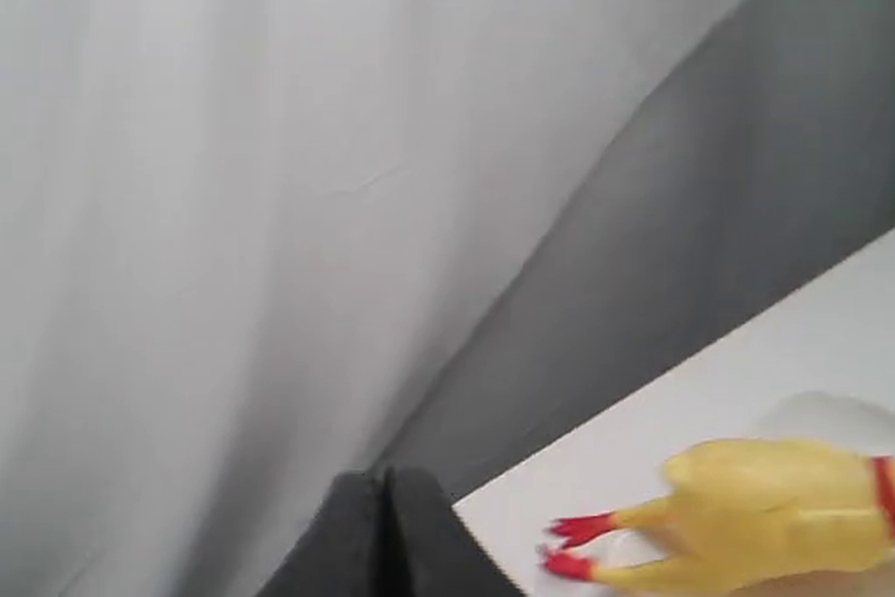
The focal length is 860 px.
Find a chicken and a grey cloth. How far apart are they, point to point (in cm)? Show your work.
Chicken: pixel (756, 509), depth ≈ 49.7 cm
Grey cloth: pixel (788, 143), depth ≈ 97.8 cm
Difference in the image plane ≈ 39.9 cm
Depth difference = 97.8 − 49.7 = 48.1 cm
Straight-line distance = √(difference in the image plane² + depth difference²) = √(39.9² + 48.1²) = 62.5 cm
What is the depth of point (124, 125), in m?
0.767
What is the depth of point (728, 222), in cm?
100.2
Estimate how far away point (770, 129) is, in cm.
96.4
